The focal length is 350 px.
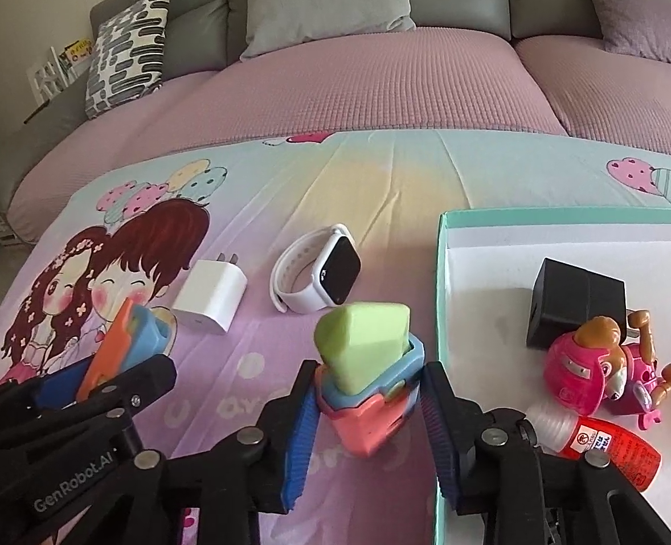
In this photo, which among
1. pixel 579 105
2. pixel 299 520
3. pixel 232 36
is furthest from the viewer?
pixel 232 36

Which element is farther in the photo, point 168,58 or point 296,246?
point 168,58

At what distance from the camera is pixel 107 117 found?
83.3 centimetres

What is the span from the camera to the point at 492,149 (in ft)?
0.925

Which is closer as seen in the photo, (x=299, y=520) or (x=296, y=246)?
(x=299, y=520)

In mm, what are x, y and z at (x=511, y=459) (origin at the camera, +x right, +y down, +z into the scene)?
(38, 42, 63)

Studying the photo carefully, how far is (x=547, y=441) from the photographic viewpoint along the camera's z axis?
0.123 metres

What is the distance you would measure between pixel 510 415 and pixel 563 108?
18.09 inches

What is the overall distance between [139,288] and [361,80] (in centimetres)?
40.1

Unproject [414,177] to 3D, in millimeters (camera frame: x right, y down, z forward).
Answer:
(64, -78, 275)

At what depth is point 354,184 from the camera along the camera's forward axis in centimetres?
28.6

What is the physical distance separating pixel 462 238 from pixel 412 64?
1.306 feet

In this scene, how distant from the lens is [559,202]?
22.2cm

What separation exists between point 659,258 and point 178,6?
4.309 ft

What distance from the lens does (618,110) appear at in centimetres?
31.2

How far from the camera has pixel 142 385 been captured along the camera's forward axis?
13.5cm

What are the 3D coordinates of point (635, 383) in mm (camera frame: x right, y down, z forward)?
(132, 50, 108)

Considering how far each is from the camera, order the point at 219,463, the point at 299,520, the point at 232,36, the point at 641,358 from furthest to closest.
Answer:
the point at 232,36
the point at 299,520
the point at 641,358
the point at 219,463

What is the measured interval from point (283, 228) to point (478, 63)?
1.436 ft

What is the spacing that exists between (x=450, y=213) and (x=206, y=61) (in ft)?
3.441

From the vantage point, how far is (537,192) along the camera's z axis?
0.234 meters

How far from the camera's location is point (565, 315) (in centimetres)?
14.1

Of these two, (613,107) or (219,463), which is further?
(613,107)
